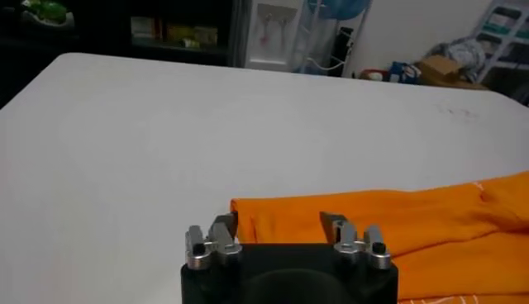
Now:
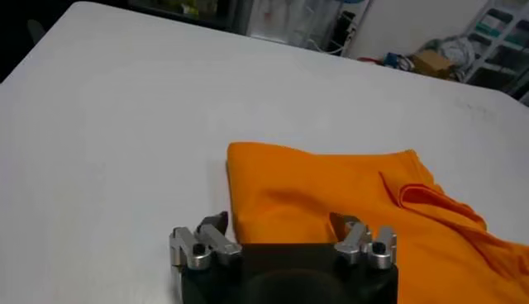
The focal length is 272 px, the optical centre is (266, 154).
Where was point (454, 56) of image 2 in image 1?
[463, 58]
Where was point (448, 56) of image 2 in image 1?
[457, 59]
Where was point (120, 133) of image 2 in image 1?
[69, 167]
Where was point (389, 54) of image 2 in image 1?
[394, 64]
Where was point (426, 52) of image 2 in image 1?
[433, 57]
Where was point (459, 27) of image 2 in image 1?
[466, 29]
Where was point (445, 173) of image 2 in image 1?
[401, 181]
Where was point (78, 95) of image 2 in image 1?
[40, 136]
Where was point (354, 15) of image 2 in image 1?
[352, 30]
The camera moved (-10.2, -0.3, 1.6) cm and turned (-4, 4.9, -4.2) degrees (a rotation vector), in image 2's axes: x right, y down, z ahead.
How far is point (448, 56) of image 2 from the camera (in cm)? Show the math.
Match in image 1: (457, 59)
Lens distortion: small
With the camera's turn undone = (457, 59) rotated by (4, -4.9, 4.2) degrees = (435, 56)
Parallax in x = 435 - 448 = -13 px
Pixels from centre = 435 - 266 = 169 px
Depth = (focal length * move right - pixels from centre * move ahead) / parallax = (272 * (-10.2) - 169 * 1.6) / (-13) = (-2774.4 - 270.4) / (-13) = -3044.8 / (-13) = 234.2 cm
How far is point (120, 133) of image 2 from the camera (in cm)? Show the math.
Match in image 1: (69, 167)
Lens distortion: small
With the camera's turn undone = (69, 167) rotated by (4, -4.9, 4.2) degrees = (31, 132)
Parallax in x = 31 - 120 = -89 px
Pixels from centre = 31 - 266 = -235 px
Depth = (focal length * move right - pixels from centre * move ahead) / parallax = (272 * (-10.2) - (-235) * 1.6) / (-89) = (-2774.4 - (-376)) / (-89) = -2398.4 / (-89) = 26.9 cm
